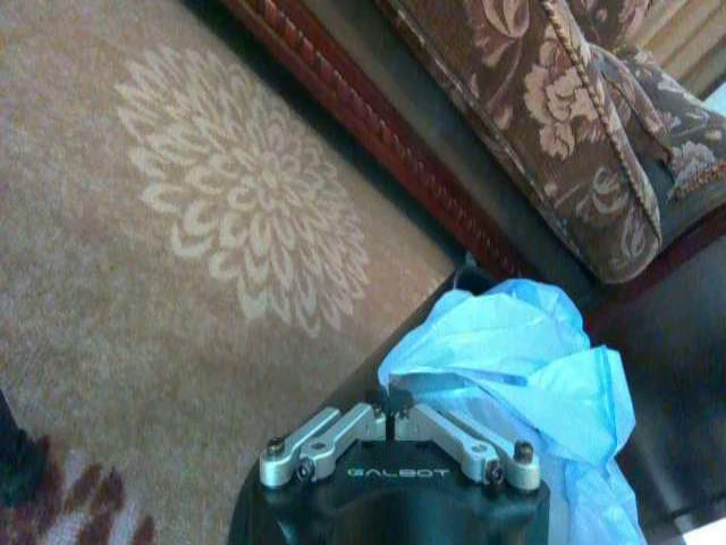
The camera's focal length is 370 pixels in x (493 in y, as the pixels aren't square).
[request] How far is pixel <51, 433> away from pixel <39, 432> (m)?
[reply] 0.007 m
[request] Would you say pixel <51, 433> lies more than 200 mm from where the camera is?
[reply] yep
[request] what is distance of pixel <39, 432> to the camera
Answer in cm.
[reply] 27.1 cm
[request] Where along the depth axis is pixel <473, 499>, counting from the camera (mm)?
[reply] 113 mm
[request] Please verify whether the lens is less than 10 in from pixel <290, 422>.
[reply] nope
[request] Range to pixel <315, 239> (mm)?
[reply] 623 mm
